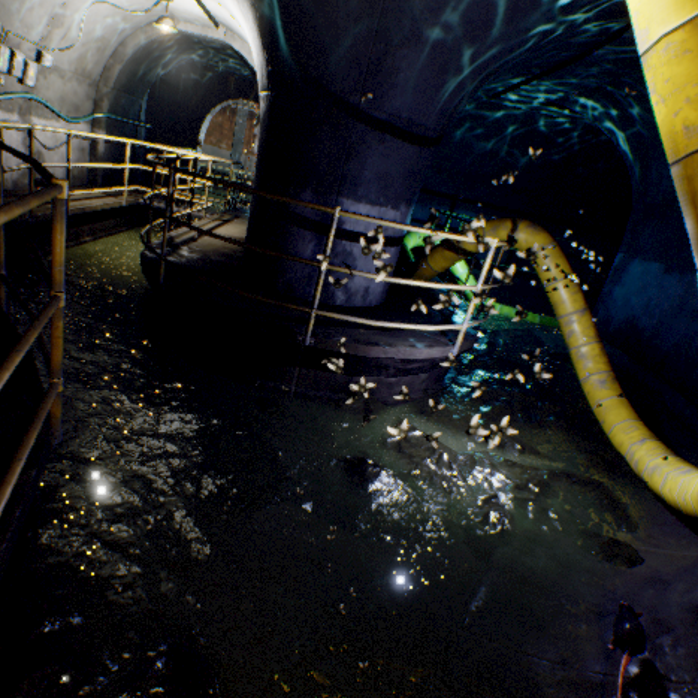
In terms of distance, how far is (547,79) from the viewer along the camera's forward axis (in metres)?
8.87

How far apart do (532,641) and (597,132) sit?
12530 mm

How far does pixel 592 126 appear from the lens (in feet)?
39.8

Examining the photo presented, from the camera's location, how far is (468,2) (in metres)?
4.74

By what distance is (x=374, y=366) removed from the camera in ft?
17.2

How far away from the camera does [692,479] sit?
405 centimetres

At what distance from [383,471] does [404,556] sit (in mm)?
761

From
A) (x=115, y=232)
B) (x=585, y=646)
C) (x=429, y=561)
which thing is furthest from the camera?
(x=115, y=232)

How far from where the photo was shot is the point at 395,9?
470 cm

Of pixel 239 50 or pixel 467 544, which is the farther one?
pixel 239 50

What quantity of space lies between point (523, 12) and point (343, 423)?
4483 mm

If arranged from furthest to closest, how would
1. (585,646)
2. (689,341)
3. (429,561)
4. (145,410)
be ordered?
(689,341) → (145,410) → (429,561) → (585,646)

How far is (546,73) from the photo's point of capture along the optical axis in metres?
8.68

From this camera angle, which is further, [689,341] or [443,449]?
[689,341]

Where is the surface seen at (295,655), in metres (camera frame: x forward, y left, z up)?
(2.64, 0.31, -1.75)

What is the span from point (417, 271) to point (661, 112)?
5936mm

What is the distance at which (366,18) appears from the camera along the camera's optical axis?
477 cm

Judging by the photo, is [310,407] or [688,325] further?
[688,325]

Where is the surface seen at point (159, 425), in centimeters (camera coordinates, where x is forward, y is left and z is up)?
(437, 182, -74)

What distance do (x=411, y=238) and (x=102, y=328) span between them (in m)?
7.60

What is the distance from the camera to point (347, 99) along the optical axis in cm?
527

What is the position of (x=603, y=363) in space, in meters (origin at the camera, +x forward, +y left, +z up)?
(6.58, -3.24, -0.22)

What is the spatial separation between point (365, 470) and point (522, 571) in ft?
4.51
